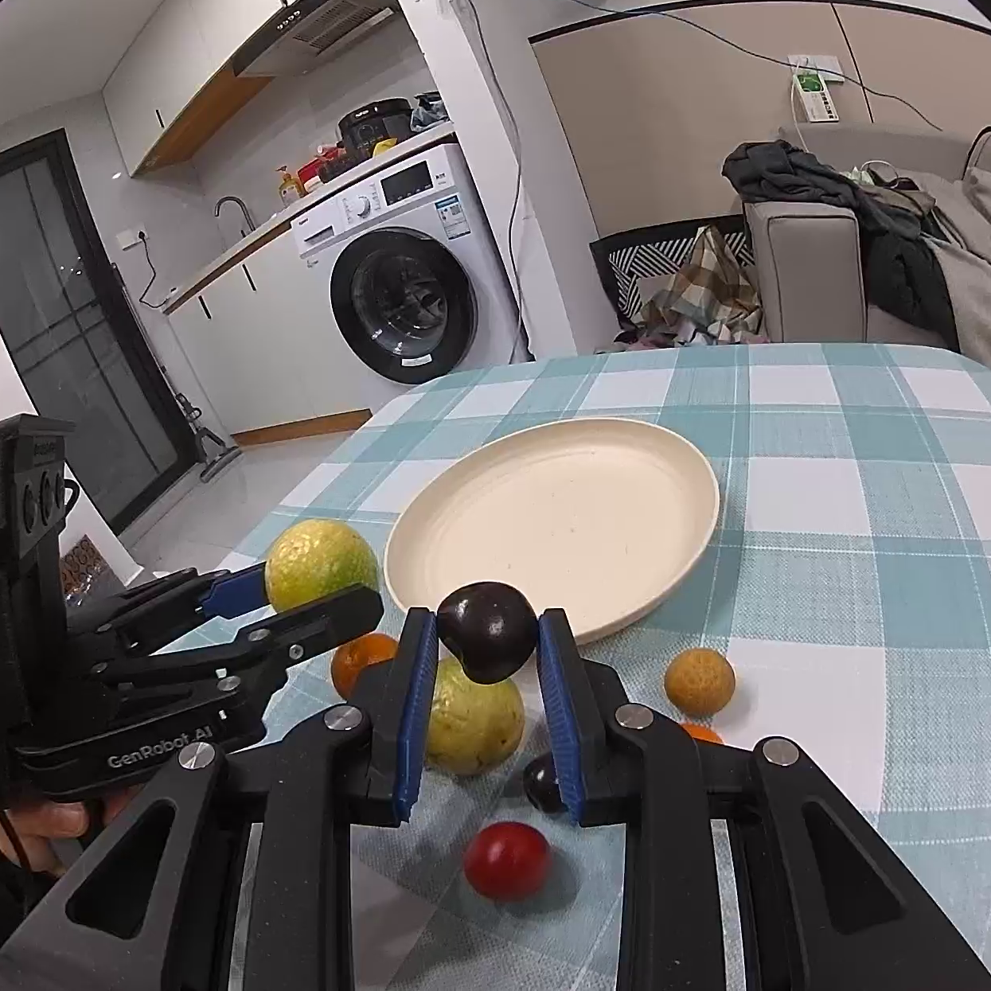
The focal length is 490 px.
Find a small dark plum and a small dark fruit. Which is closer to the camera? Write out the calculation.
Small dark plum: pixel (485, 622), depth ≈ 11.0 cm
Small dark fruit: pixel (539, 773), depth ≈ 15.3 cm
Comparison: 11.0 < 15.3
Answer: small dark plum
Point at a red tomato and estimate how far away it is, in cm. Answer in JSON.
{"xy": [508, 856], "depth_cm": 12.5}
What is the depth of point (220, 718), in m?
0.108
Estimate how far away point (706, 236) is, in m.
1.281
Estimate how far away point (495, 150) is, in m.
0.966
